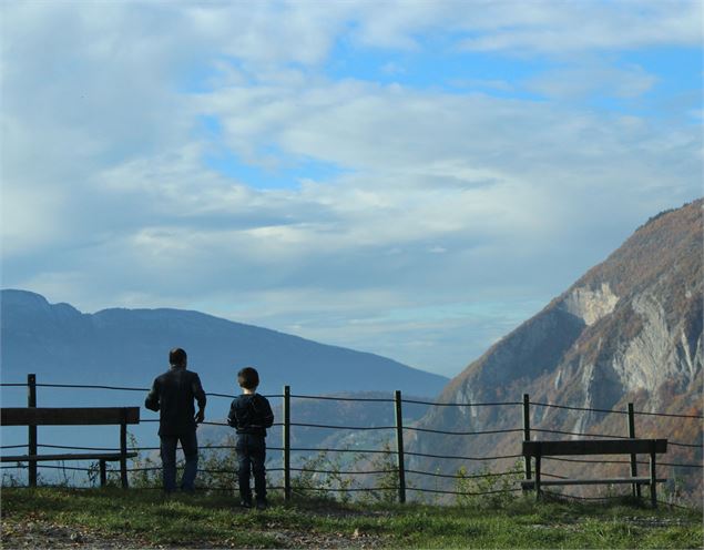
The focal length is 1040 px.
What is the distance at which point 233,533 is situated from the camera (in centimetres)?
1052

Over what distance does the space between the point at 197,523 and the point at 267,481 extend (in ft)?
13.1

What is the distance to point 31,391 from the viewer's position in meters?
14.4

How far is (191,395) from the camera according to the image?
13.3 meters

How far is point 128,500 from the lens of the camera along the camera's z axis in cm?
1242

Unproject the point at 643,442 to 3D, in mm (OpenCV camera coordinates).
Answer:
(4322, 2489, 15422)

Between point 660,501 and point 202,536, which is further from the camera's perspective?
point 660,501

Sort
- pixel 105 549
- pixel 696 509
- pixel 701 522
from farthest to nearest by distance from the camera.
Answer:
pixel 696 509 → pixel 701 522 → pixel 105 549

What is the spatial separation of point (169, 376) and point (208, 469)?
2184 millimetres

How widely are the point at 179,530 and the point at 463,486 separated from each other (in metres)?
7.38

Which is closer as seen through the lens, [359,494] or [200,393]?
[200,393]

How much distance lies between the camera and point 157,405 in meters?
13.4

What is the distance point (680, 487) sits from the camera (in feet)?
55.7

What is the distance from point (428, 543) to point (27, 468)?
6.15m

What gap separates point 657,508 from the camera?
1495cm

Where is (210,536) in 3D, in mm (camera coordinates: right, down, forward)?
(-1423, 2619, 10438)

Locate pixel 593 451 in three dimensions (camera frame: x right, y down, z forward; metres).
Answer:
(3.58, 2.62, 15.40)

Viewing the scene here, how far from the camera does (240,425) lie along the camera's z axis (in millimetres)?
12656

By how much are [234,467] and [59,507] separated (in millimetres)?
3585

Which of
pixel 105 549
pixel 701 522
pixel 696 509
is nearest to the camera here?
pixel 105 549

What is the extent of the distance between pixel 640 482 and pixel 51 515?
8609 mm

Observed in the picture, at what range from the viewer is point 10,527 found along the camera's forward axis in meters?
10.7

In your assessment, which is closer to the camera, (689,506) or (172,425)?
(172,425)
